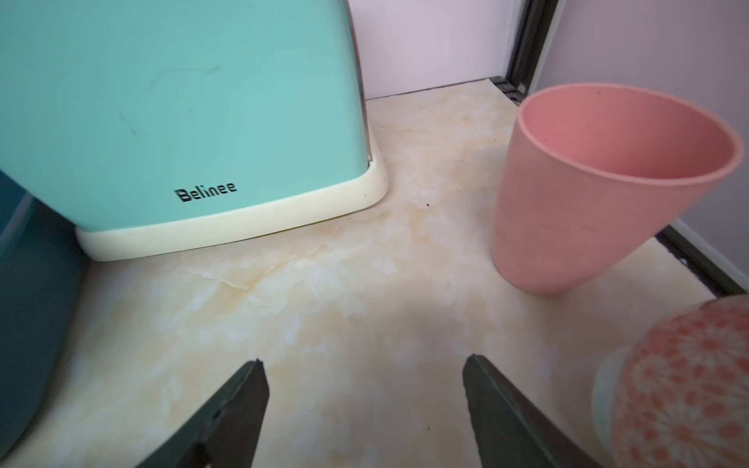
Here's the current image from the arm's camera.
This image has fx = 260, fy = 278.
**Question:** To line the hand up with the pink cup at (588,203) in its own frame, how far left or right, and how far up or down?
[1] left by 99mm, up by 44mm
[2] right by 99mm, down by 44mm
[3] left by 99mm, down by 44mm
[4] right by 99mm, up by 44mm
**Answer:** [4]

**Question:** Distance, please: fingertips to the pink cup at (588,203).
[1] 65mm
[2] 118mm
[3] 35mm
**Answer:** [2]

